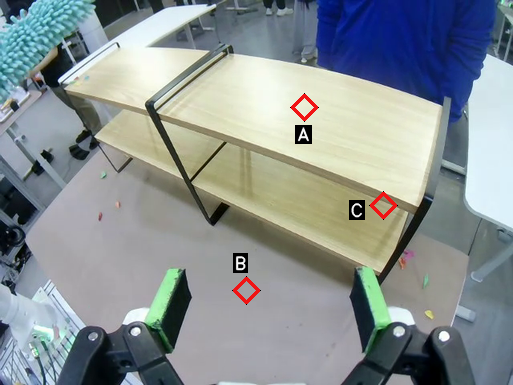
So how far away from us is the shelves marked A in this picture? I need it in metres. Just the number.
0.383
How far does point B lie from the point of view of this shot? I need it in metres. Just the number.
0.591
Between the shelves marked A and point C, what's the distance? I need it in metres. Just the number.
0.227
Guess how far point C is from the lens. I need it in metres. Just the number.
0.475
